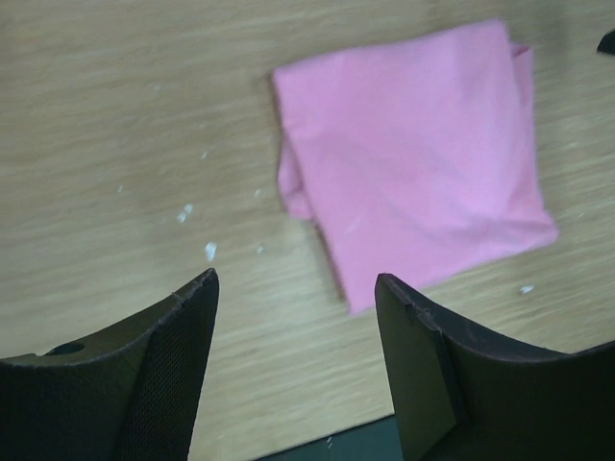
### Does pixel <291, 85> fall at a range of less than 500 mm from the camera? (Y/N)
Y

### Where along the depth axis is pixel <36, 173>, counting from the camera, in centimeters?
32.8 cm

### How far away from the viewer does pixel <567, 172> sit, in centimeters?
41.7 cm

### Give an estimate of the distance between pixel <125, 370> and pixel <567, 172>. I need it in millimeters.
483 mm

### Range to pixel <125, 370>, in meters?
0.069 m

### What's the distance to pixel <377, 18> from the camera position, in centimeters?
36.5 cm

